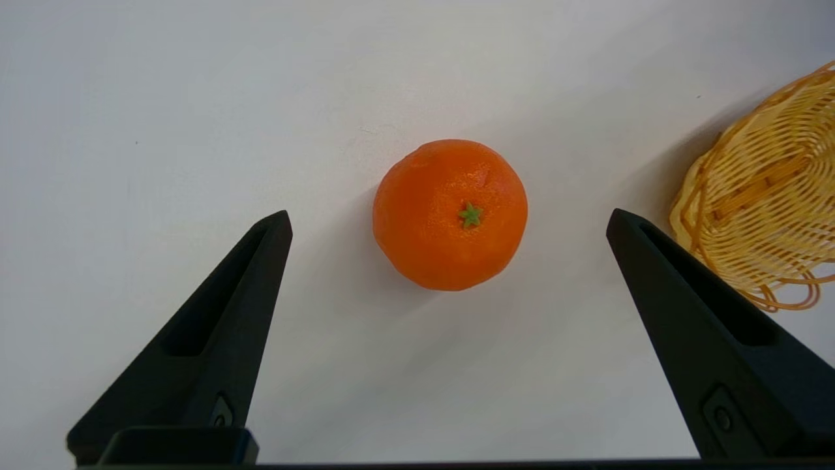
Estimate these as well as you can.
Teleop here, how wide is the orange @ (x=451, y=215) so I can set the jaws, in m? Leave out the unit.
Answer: 0.073
